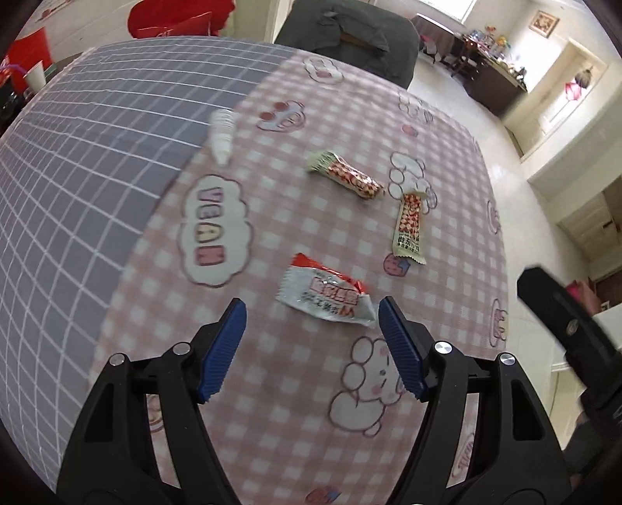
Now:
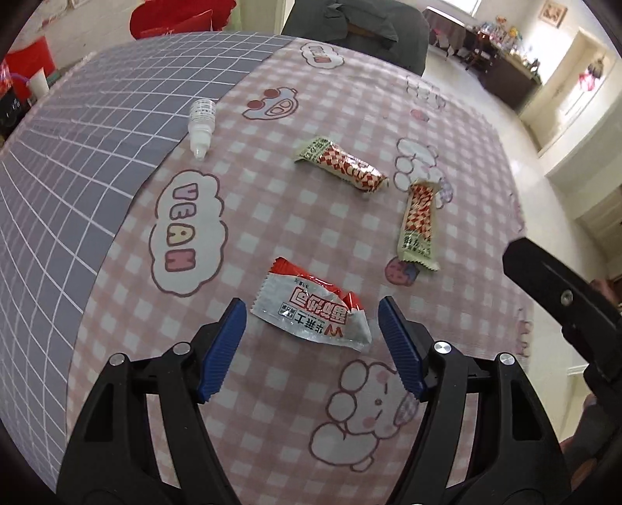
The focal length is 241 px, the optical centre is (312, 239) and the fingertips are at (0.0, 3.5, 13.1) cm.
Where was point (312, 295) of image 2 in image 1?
[327, 283]
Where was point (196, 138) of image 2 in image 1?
[218, 146]
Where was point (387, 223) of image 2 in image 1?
[384, 225]
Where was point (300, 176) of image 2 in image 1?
[312, 185]
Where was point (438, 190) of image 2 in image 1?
[425, 198]
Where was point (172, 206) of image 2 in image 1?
[199, 207]
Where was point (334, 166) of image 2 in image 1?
[341, 177]
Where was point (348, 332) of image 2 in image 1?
[359, 311]
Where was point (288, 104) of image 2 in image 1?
[297, 117]
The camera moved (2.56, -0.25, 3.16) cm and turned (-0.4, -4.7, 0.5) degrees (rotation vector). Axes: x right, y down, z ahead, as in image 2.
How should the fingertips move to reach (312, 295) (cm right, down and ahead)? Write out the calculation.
Same point in image 1: (327, 283)
Lens distortion: small
With the camera's turn undone = (327, 283) rotated by (0.4, 4.7, -0.5) degrees = (347, 281)
Shift in x = 347 - 312 = 35 px
Pixels from centre = 347 - 312 = 35 px
Depth = (focal length * move right - pixels from centre * move ahead) / shift = (241 * 2.56 - 35 * 3.16) / 35 = (616.96 - 110.6) / 35 = 506.36 / 35 = 14.5 cm
Right of the camera = (x - centre x) * depth / focal length = (312 - 312) * 14.5 / 241 = 0.0 cm
Down from the camera = (y - centre y) * depth / focal length = (295 - 239) * 14.5 / 241 = 3.4 cm
Offset = (right, down, depth) - fingertips = (0.0, 3.4, 14.5) - (0.0, 3.5, 13.1) = (0.0, -0.1, 1.4) cm
Between the fingers? maybe
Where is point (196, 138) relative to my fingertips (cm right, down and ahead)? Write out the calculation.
Same point in image 1: (218, 146)
Lens distortion: too large to triangulate
Estimated depth ~ 16.4 cm
Right of the camera ~ -9.3 cm
Down from the camera ~ -8.1 cm
Offset = (right, down, depth) - fingertips = (-9.3, -8.1, 16.4) - (0.0, 3.5, 13.1) = (-9.3, -11.6, 3.3) cm
Between the fingers? no
